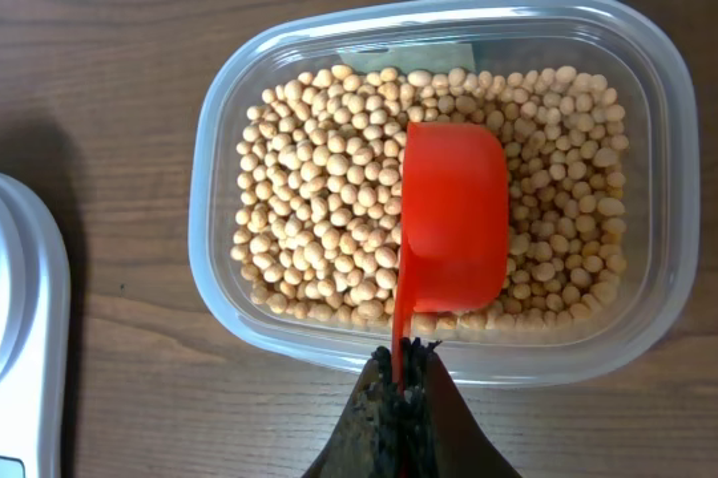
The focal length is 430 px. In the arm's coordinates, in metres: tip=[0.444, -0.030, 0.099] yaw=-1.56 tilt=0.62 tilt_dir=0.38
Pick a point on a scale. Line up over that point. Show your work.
Scale: pixel (17, 254)
Spot straight below the gripper: (449, 345)
Gap right in the image ≈ -0.227 m
Gap up in the image ≈ 0.042 m
Image right, in the arm's axes = (cos(yaw), sin(yaw)) = (cos(-1.56), sin(-1.56)) = (0.011, -1.000)
Image up, in the arm's axes = (-sin(yaw), cos(yaw)) = (1.000, 0.011)
Move = gap right * image right + gap up * image up = -0.227 * (0.011, -1.000) + 0.042 * (1.000, 0.011) = (0.040, 0.227) m
Goal = tip + move = (0.444, -0.030) + (0.040, 0.227) = (0.484, 0.197) m
Distance to move = sqrt(0.040^2 + 0.227^2) = 0.230 m
Lined up before the move (within 0.02 m)? 0.230 >= 0.02, so no
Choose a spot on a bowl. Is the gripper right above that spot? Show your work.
Bowl: pixel (508, 37)
Spot straight below the gripper: (449, 345)
Gap right in the image ≈ 0.029 m
Gap up in the image ≈ 0.108 m
Image right, in the arm's axes = (cos(yaw), sin(yaw)) = (cos(-1.56), sin(-1.56)) = (0.011, -1.000)
Image up, in the arm's axes = (-sin(yaw), cos(yaw)) = (1.000, 0.011)
Move = gap right * image right + gap up * image up = 0.029 * (0.011, -1.000) + 0.108 * (1.000, 0.011) = (0.108, -0.028) m
Goal = tip + move = (0.444, -0.030) + (0.108, -0.028) = (0.552, -0.058) m
Distance to move = sqrt(0.108^2 + (-0.028)^2) = 0.112 m
Lined up (within 0.02 m)? 0.112 >= 0.02, so no
